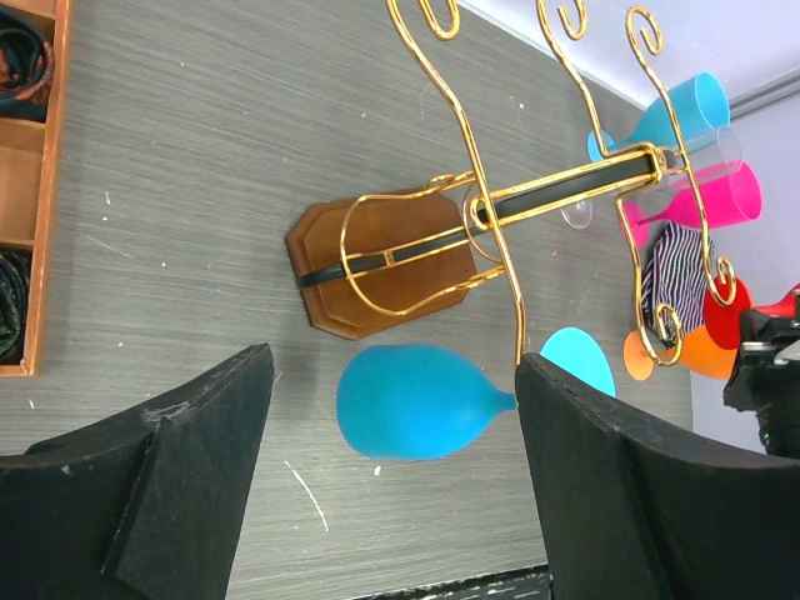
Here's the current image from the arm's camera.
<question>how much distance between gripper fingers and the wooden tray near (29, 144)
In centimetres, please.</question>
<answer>Around 36.3 centimetres, I'd say.</answer>
